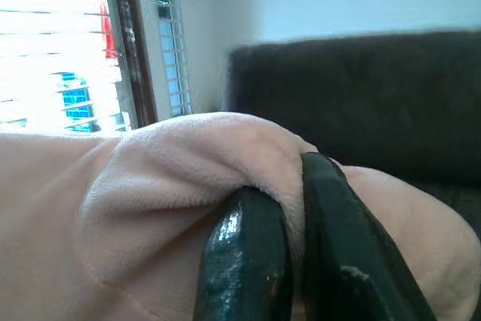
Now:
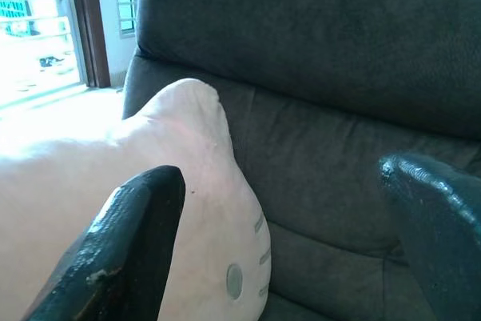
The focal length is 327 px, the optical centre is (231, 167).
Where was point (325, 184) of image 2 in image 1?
hidden
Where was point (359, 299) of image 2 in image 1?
out of view
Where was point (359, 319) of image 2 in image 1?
out of view
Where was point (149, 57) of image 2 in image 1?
hidden
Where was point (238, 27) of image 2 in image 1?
[325, 120]
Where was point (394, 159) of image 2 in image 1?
on the gripper
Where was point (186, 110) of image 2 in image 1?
hidden
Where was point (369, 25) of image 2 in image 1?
[456, 106]
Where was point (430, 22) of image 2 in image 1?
out of view
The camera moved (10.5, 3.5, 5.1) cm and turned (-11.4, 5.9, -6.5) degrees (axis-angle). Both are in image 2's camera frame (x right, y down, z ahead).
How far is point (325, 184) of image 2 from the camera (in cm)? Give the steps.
Same point in image 1: hidden, so can't triangulate
Estimated depth: about 48.0 cm
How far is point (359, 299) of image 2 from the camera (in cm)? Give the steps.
Same point in image 1: out of view, so can't triangulate
Estimated depth: about 48.5 cm
